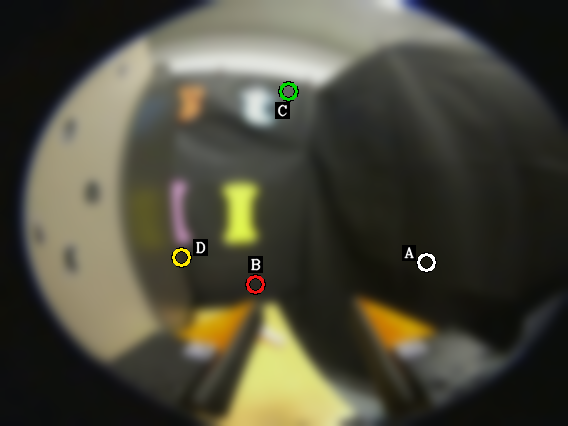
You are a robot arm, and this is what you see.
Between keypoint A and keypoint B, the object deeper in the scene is keypoint B.
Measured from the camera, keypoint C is 0.850 m away.
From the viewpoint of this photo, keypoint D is 0.729 m away.
